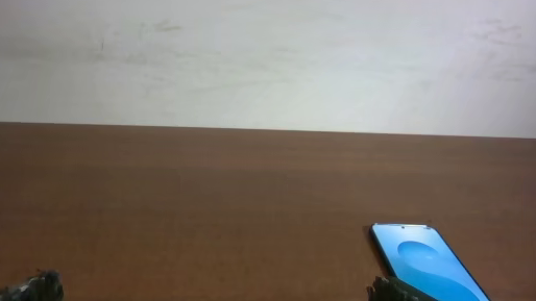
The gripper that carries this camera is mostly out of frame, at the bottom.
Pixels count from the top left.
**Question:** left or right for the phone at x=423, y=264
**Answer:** right

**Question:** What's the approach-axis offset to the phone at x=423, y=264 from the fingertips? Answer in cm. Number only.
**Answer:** 19.3

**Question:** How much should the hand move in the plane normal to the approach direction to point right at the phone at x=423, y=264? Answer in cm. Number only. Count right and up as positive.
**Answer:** (20.4, -15.9)

